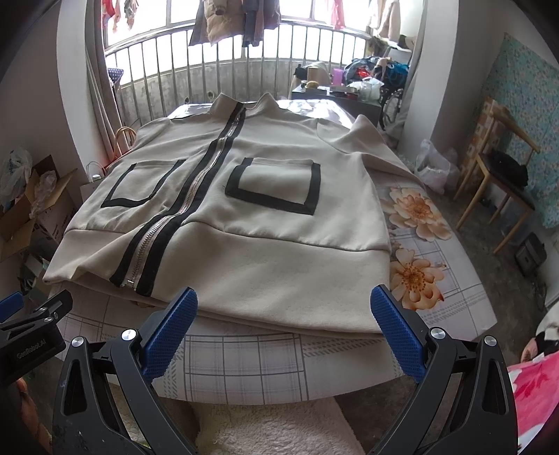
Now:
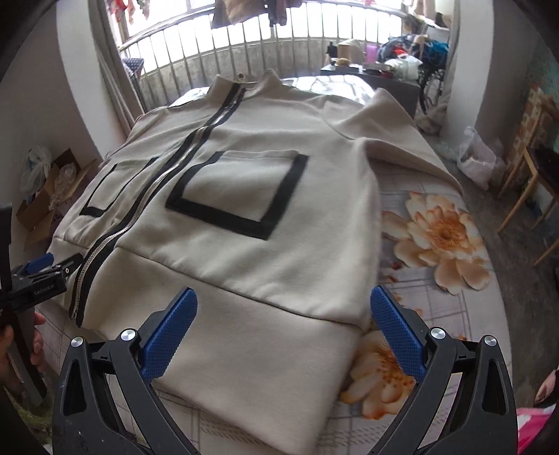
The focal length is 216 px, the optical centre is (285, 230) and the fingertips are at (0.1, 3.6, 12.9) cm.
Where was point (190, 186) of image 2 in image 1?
[243, 179]
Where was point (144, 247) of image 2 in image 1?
[217, 222]
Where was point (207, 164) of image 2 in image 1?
[246, 166]
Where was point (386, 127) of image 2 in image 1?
[368, 144]
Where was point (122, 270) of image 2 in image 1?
[199, 239]
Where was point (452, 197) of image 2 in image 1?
[418, 190]
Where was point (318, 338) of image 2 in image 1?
[369, 259]
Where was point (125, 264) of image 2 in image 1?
[203, 234]
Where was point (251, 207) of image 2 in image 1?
[295, 195]
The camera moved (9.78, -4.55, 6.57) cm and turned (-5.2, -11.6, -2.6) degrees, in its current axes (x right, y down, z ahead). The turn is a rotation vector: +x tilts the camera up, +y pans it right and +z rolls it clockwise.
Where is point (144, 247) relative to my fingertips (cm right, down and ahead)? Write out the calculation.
Same point in image 1: (217, 222)
Lens distortion: too large to triangulate
Depth by eye ≈ 15.7 cm
Right of the camera ≈ -12.2 cm
Down from the camera ≈ 1.5 cm
From the fingertips = (right, down, depth) - fingertips = (-12.2, 1.5, 15.7) - (0.1, 3.6, 12.9) = (-12.3, -2.1, 2.8) cm
Is that point where the fingertips would close? no
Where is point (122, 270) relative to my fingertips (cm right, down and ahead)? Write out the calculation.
Same point in image 1: (199, 239)
Lens distortion: too large to triangulate
Depth by eye ≈ 14.2 cm
Right of the camera ≈ -13.8 cm
Down from the camera ≈ 3.4 cm
From the fingertips = (right, down, depth) - fingertips = (-13.8, 3.4, 14.2) - (0.1, 3.6, 12.9) = (-13.9, -0.2, 1.3) cm
Is that point where the fingertips would close? no
